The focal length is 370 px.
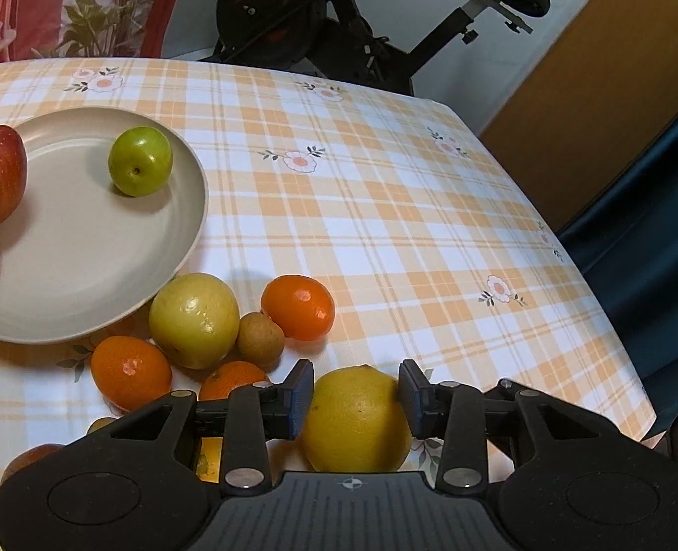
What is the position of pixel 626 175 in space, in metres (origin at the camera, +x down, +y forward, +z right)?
(-0.234, 0.634, 0.651)

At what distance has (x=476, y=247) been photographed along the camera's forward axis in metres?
0.352

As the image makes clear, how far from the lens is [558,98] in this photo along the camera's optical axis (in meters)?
0.634

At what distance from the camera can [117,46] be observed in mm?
634

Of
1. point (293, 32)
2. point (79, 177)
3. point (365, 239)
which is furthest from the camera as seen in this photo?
point (293, 32)

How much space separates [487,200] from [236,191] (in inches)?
11.90

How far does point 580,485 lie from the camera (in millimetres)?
48

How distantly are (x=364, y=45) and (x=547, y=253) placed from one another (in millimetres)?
788

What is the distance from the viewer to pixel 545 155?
2.382ft

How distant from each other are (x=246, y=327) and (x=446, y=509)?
5.94 inches

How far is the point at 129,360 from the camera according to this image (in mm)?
142

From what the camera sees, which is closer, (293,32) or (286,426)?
(286,426)

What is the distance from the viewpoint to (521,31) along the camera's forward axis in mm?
983

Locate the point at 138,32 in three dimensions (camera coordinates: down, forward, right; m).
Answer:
(-0.601, 0.669, -0.502)

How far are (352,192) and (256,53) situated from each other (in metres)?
1.201

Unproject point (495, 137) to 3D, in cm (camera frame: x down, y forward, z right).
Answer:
(-32.3, 76.8, 36.1)

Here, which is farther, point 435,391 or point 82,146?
point 82,146

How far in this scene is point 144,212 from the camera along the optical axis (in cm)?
21.9

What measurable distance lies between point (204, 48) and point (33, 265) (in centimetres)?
155.3

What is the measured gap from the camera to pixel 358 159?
357 millimetres

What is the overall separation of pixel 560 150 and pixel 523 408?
82.9 cm

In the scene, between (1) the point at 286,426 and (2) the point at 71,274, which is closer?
(1) the point at 286,426

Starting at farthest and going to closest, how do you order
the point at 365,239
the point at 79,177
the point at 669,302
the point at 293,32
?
the point at 293,32 > the point at 669,302 > the point at 365,239 > the point at 79,177
